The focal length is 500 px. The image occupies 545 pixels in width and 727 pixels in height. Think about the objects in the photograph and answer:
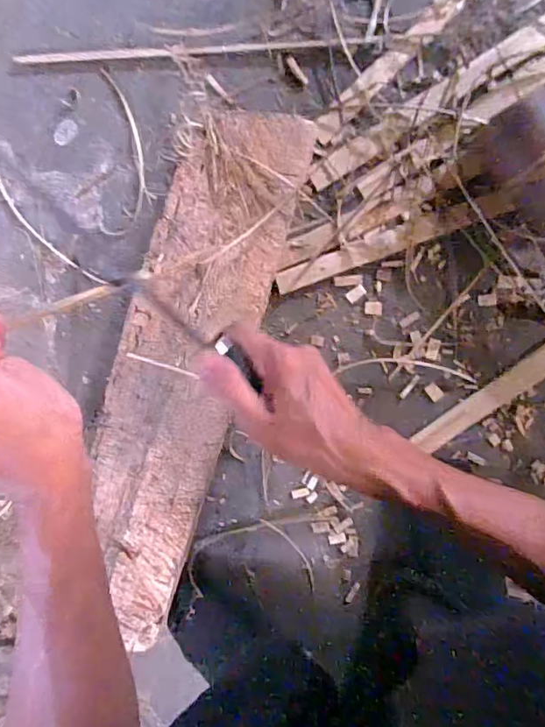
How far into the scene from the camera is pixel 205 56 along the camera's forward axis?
49.5 centimetres

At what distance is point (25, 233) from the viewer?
0.523 meters

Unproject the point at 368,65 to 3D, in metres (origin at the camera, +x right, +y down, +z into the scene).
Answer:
(0.093, -0.289, 0.480)

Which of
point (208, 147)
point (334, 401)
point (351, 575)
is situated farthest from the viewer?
point (351, 575)

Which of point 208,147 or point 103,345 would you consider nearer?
point 208,147

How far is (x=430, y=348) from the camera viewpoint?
49.7cm

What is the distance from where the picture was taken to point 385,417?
0.504m

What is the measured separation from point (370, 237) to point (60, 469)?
0.364 m

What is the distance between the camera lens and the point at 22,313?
0.521 m

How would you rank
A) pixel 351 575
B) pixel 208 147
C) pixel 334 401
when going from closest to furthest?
pixel 334 401, pixel 208 147, pixel 351 575

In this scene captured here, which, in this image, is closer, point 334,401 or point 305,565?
point 334,401

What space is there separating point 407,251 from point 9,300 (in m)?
0.414

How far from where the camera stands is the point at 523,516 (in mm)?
314

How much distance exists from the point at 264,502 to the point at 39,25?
0.544 metres

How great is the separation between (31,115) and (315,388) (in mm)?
430

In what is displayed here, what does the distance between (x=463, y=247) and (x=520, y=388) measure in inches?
5.90

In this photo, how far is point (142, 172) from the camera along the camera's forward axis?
50.3 cm

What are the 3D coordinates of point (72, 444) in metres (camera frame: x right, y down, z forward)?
(-0.105, 0.043, 0.262)

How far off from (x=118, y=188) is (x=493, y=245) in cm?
37.9

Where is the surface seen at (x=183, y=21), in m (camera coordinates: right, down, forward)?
(-0.090, -0.345, 0.496)

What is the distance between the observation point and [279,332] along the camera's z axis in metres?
0.509

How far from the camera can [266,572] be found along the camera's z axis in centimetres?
52.7
